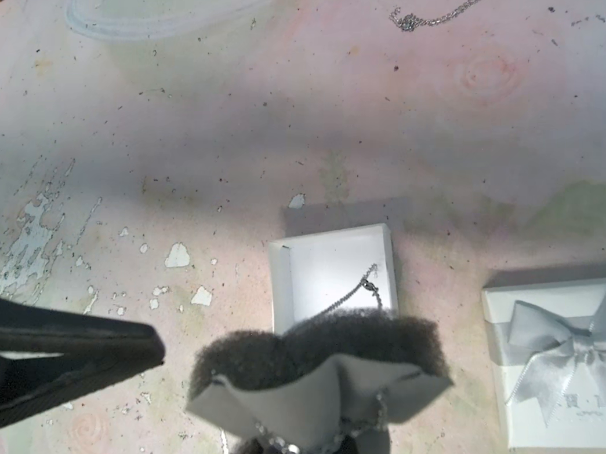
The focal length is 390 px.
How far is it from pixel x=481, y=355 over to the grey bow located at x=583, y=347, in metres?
0.052

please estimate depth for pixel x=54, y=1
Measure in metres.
0.371

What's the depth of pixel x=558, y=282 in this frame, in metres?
0.219

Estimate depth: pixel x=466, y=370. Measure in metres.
0.230

